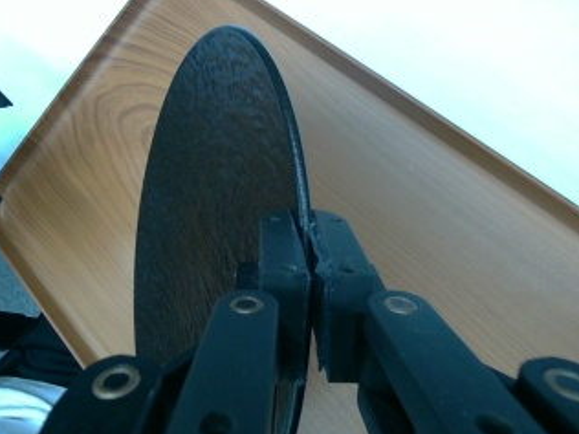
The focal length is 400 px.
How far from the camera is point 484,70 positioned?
23.1cm

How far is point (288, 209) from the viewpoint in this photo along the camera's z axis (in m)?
0.119

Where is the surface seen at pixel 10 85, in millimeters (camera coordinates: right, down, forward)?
(-241, -114, 327)

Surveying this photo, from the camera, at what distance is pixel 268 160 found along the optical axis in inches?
5.29

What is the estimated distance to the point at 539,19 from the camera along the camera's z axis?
0.227 m

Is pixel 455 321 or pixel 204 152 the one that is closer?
pixel 204 152

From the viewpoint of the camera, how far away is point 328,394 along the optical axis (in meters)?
0.223

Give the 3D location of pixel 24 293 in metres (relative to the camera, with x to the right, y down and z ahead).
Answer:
(-0.755, 0.220, 1.085)

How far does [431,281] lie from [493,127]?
0.300 feet

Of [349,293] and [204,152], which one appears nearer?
[349,293]

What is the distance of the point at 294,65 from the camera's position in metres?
0.259

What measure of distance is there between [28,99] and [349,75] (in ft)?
0.872

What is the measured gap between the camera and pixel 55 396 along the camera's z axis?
347 millimetres

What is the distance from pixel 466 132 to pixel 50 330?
1.381ft

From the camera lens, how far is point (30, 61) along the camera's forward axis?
1.064 ft

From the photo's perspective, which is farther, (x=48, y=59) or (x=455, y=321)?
(x=48, y=59)

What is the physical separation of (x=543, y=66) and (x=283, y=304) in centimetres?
22.3

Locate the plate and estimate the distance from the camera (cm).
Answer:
[217, 200], 16.8 cm
